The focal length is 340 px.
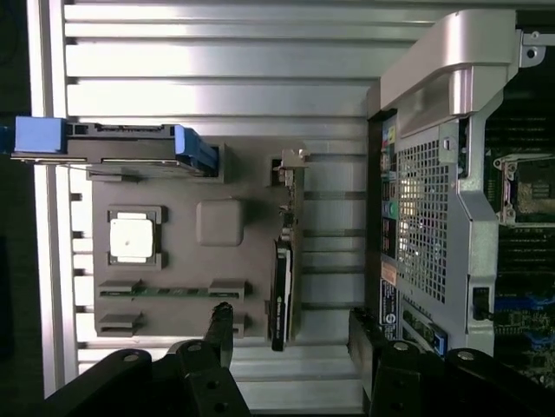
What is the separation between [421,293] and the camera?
0.848 feet

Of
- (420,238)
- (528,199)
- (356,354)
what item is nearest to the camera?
(356,354)

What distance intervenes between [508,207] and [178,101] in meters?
0.358

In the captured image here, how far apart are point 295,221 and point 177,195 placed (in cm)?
14.0

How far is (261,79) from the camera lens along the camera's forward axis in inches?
13.94

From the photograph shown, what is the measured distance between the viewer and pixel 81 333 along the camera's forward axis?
0.364 metres

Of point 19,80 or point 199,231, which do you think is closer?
point 199,231

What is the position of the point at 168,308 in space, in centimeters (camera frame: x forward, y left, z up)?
(35.6, 11.3, -10.1)

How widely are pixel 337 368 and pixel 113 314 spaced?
248 mm

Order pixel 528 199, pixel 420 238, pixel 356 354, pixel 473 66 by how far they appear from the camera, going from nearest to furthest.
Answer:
1. pixel 356 354
2. pixel 473 66
3. pixel 420 238
4. pixel 528 199

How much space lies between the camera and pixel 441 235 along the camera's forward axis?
22.9cm

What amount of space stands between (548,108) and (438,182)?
21.1cm

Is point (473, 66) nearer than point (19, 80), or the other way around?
point (473, 66)

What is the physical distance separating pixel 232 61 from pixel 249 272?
0.722ft

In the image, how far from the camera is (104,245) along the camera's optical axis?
349 millimetres

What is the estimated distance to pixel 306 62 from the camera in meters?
0.354

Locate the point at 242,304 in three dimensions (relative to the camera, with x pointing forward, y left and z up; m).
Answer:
(0.361, 0.036, -0.097)

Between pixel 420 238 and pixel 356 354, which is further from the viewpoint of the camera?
pixel 420 238

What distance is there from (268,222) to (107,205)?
6.57 inches

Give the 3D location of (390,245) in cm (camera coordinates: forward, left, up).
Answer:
(32.5, -10.8, -3.1)

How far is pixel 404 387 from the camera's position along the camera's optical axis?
82mm

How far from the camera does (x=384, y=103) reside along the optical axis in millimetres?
297

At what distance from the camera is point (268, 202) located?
1.168ft
